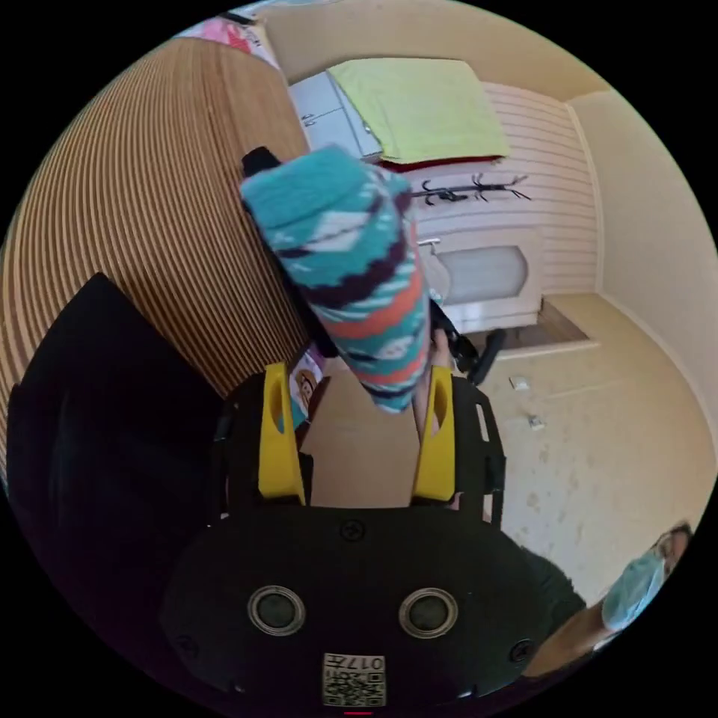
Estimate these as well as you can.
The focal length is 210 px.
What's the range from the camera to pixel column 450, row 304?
1.615 meters
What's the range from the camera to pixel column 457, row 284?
1.503 meters
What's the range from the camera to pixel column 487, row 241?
1.246 meters
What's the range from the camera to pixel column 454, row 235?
1.286 meters
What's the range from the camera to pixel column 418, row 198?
1.187 meters
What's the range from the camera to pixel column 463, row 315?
1.637 meters
